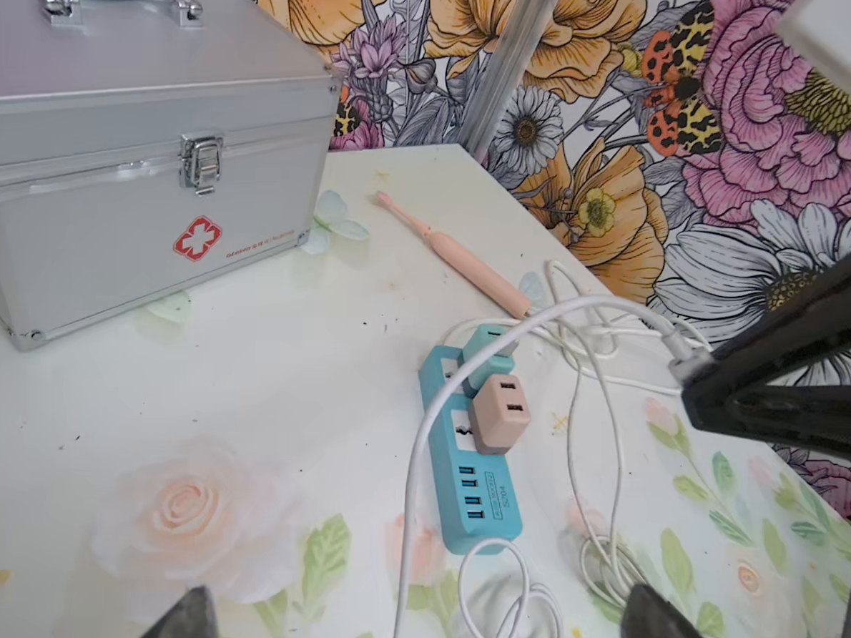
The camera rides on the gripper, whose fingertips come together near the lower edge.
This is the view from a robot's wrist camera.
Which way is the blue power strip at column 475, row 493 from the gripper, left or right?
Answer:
right
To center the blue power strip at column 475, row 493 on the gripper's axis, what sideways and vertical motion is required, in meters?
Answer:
0.036 m to the right, 0.162 m down
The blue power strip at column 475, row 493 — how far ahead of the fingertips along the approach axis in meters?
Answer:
0.206 m
